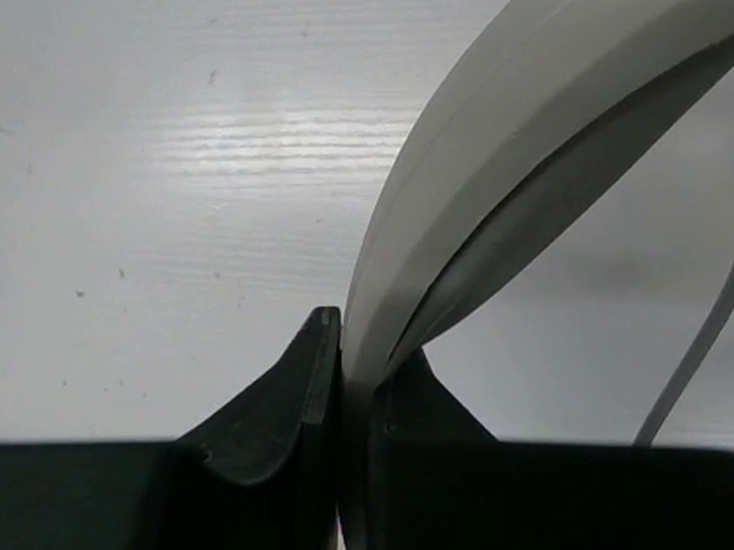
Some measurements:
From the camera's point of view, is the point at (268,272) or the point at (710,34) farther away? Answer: The point at (268,272).
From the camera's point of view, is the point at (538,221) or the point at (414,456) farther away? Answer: The point at (538,221).
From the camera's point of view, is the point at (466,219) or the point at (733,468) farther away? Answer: The point at (466,219).
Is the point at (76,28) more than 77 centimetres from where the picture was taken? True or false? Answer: False.
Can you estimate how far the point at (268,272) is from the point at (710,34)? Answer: Approximately 28.6 centimetres.
